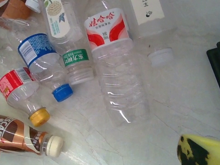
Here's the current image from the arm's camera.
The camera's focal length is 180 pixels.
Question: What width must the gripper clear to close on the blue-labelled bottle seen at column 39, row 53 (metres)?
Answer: My estimate is 0.049 m.

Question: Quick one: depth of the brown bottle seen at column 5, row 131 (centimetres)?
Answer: 28.4 cm from the camera.

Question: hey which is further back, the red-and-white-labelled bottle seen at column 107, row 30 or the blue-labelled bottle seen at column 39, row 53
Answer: I think the blue-labelled bottle.

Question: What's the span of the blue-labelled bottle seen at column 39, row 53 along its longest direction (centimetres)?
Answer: Roughly 15.3 cm.

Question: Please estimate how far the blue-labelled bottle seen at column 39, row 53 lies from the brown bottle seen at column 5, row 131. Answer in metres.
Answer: Estimated: 0.135 m.

